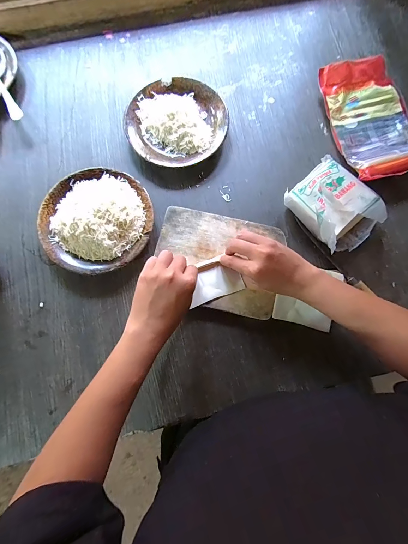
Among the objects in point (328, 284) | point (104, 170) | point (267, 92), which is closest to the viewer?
point (328, 284)

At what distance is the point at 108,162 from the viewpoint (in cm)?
49.2

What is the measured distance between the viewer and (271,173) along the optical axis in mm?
490

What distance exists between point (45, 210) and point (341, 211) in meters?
0.490

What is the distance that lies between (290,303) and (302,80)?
452mm

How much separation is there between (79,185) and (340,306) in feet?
1.494

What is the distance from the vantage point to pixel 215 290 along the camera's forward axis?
16.90 inches

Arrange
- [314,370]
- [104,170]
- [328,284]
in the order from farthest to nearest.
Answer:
1. [104,170]
2. [314,370]
3. [328,284]

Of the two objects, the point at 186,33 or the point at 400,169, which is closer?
the point at 400,169

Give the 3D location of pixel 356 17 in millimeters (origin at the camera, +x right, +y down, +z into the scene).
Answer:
(323, -540, 561)

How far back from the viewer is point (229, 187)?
0.483 m

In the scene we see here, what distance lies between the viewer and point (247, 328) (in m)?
0.435

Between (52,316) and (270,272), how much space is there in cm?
35.6

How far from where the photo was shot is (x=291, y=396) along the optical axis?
1.338 feet

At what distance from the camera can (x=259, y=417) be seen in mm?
397

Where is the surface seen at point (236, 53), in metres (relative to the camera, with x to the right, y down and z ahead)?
(0.066, -0.450, 0.545)

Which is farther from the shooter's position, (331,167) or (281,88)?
(281,88)

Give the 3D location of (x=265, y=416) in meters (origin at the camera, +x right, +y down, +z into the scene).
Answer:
(0.092, 0.216, 0.396)

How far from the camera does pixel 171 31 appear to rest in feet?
1.820

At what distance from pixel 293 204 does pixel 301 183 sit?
34mm

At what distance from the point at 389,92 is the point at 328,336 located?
48.3 centimetres

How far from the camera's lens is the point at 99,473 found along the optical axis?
0.933 feet

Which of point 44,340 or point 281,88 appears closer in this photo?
point 44,340
